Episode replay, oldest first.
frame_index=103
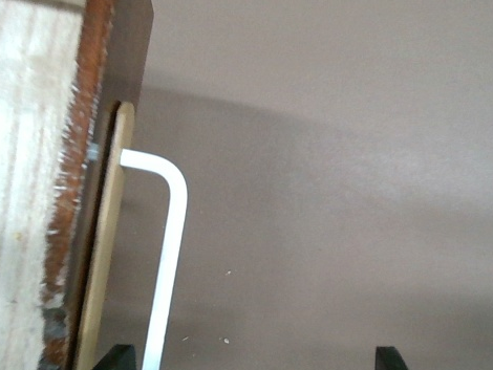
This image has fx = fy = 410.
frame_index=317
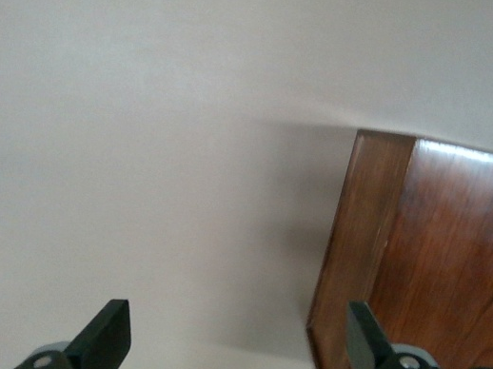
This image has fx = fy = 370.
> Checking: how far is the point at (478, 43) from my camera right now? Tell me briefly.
The point at (478, 43) sits about 53.5 cm away.
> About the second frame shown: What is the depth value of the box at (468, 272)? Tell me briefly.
Depth: 37.7 cm.
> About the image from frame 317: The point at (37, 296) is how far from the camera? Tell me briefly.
62.5 cm from the camera.
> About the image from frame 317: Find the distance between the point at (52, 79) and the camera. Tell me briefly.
Maybe 56.0 cm.
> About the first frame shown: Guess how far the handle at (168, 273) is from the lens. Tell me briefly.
Estimated at 14.9 cm.
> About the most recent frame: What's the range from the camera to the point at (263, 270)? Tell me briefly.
Maybe 60.8 cm.
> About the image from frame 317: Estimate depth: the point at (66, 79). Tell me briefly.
The camera is 56.0 cm from the point at (66, 79).
